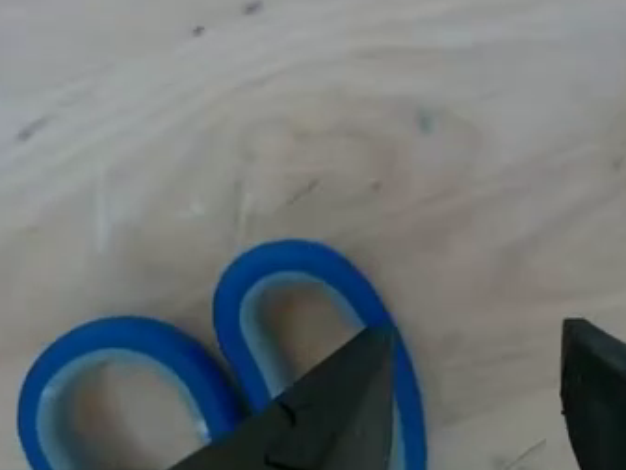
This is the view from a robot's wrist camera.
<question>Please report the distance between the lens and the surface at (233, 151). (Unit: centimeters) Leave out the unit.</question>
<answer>12.4</answer>
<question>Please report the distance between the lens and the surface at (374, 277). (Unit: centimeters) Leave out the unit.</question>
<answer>12.4</answer>
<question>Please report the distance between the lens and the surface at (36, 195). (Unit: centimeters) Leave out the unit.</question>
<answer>12.8</answer>
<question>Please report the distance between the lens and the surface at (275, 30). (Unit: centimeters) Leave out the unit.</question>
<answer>12.0</answer>
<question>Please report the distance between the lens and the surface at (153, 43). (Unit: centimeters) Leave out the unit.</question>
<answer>12.2</answer>
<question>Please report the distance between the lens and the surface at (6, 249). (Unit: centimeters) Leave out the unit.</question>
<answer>13.0</answer>
